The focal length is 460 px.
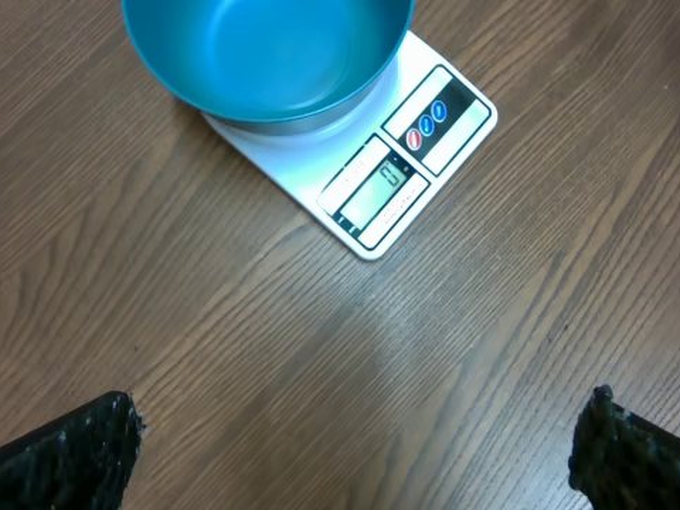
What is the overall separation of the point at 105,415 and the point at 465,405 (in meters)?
0.285

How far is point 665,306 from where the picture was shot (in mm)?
330

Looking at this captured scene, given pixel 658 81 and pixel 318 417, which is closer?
pixel 318 417

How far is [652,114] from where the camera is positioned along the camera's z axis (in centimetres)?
35.1

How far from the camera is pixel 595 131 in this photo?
0.350 metres

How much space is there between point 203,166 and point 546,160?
264mm

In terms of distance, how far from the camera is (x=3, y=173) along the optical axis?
36.2cm

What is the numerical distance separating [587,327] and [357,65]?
251mm

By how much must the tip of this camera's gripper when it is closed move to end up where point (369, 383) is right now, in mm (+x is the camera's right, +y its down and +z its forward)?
(17, 58, 235)

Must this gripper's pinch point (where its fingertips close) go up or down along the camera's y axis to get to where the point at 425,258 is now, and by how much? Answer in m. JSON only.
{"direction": "up", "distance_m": 0.031}

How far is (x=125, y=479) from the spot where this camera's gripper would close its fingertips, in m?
0.049

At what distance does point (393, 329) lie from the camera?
1.099 feet

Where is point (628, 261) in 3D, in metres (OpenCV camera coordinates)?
(0.218, 0.005, 0.336)

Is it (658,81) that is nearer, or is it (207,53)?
(207,53)

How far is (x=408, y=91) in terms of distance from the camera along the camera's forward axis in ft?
1.102

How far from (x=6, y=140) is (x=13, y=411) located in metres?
0.203

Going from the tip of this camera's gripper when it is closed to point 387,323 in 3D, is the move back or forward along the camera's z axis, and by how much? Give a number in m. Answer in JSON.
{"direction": "forward", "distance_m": 0.241}

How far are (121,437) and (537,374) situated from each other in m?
0.305

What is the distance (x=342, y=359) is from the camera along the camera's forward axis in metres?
0.333

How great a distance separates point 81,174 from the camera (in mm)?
359

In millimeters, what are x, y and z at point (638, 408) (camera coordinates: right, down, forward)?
(217, 112, 321)

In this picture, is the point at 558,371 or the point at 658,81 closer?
the point at 558,371

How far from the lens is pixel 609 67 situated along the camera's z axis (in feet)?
1.172

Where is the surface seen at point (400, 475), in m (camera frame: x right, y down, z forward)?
(0.043, 0.155, 0.321)

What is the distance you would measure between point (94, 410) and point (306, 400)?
0.848ft
